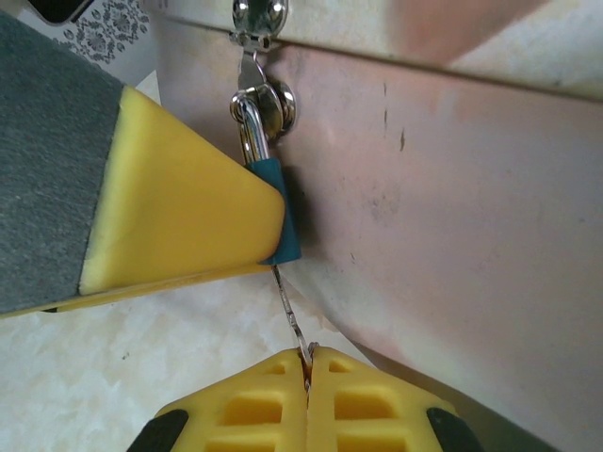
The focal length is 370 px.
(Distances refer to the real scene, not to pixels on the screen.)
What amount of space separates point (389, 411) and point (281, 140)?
0.216ft

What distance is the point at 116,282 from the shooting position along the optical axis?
60 mm

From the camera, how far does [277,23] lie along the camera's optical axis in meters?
0.080

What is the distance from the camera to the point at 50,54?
5.7 cm

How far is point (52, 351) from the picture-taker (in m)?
0.274

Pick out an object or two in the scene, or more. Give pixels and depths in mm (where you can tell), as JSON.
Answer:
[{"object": "thin metal key", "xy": [290, 318]}, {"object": "padlock", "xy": [289, 241], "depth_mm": 88}]

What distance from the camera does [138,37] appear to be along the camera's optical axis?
66.0cm

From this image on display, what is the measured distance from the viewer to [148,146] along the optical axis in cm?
6.2

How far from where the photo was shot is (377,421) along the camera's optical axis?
0.060m

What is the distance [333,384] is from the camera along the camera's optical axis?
0.073 m

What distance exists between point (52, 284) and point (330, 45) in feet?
0.210

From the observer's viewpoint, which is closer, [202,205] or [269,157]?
[202,205]

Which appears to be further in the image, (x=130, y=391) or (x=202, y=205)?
(x=130, y=391)

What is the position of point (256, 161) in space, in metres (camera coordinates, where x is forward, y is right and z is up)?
(0.090, -0.011, 0.017)

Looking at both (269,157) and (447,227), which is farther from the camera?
(269,157)

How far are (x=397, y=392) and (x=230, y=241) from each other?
0.142 feet

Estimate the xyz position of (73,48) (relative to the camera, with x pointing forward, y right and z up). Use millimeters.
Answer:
(586, -364, 290)

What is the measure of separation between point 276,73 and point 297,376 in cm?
6.8
